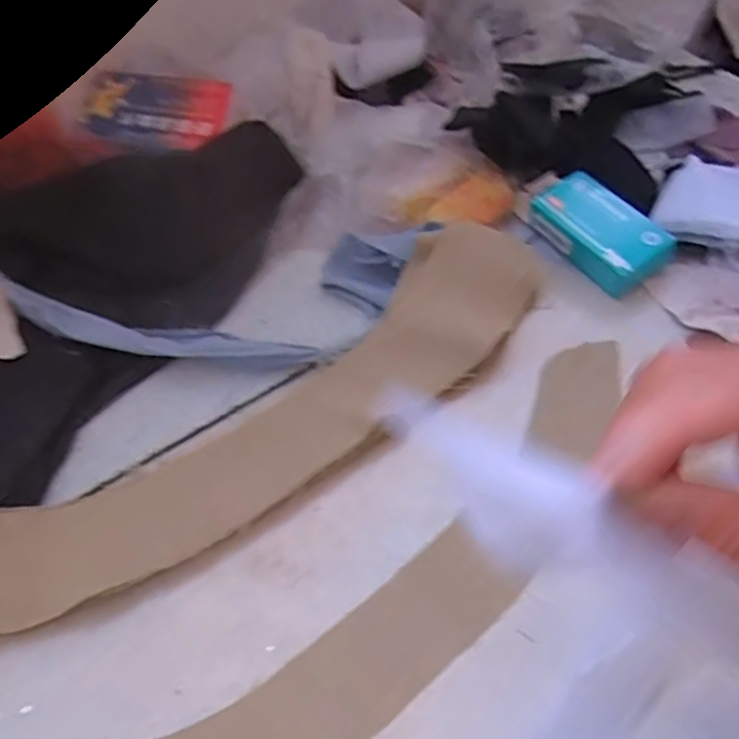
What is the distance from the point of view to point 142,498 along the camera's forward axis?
425mm

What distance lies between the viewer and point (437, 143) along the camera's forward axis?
542mm

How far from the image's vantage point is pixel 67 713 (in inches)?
14.29

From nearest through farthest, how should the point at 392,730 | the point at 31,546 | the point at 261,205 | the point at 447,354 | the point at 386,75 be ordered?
the point at 392,730 → the point at 31,546 → the point at 447,354 → the point at 261,205 → the point at 386,75

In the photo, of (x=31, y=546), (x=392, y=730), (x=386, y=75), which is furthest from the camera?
(x=386, y=75)

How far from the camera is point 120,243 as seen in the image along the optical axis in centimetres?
54.2

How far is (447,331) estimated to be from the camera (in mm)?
482

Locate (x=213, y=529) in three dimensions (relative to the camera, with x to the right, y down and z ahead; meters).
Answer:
(-0.095, 0.097, 0.411)

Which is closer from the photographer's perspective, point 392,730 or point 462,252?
point 392,730

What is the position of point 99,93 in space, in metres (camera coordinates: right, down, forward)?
(-0.237, -0.243, 0.598)

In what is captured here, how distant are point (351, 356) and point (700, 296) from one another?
0.271 m

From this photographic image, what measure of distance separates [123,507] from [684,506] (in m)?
0.354

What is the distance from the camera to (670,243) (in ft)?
1.676

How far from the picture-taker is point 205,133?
0.575 meters

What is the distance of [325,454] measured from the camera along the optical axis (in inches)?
17.15

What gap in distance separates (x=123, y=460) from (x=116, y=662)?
0.131m

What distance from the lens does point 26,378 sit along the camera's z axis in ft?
1.552

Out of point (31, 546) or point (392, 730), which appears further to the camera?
point (31, 546)

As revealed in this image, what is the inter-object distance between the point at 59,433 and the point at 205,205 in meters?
0.209

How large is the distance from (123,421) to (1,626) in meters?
0.144

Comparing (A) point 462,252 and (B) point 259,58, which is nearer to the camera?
(A) point 462,252

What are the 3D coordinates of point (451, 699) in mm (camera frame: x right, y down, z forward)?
(45, 178, 367)

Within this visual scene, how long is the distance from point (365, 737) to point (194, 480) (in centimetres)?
18.0
